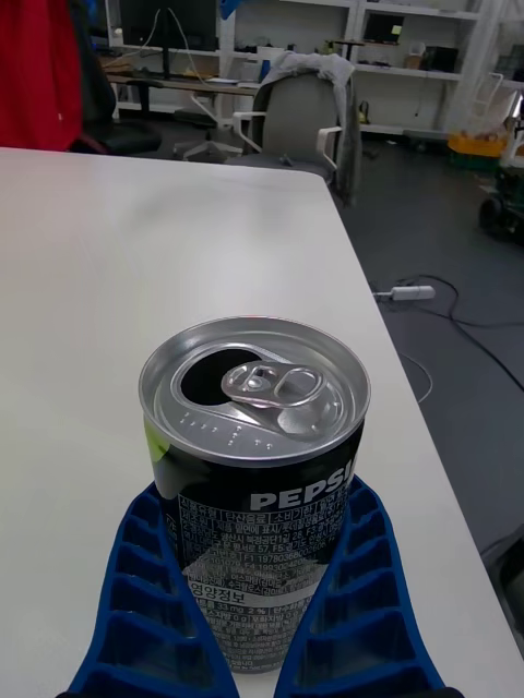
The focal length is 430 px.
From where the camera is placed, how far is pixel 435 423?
1409 millimetres

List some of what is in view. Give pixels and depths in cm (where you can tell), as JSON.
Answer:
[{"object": "can", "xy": [260, 481]}, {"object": "office chair", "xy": [295, 115], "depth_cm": 225.2}]

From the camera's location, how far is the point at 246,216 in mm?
510

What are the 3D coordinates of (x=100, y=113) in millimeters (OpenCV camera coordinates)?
(-832, -1239, 2217)

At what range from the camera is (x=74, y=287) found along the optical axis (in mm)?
345

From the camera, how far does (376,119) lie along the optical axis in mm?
5378

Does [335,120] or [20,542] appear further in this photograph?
[335,120]

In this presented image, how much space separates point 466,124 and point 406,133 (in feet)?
2.267

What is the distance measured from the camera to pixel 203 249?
0.425 metres

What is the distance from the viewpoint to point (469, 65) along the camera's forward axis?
4802mm

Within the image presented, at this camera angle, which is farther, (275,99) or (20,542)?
(275,99)

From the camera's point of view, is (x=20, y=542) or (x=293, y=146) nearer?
(x=20, y=542)

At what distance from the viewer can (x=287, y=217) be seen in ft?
1.698

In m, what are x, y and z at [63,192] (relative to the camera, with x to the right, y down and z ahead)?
(-0.247, -0.200, 0.535)

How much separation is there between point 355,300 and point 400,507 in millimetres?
202

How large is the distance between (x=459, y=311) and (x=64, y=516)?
2103 mm

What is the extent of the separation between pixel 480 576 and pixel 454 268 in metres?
2.491

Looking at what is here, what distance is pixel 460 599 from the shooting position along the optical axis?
16.6cm
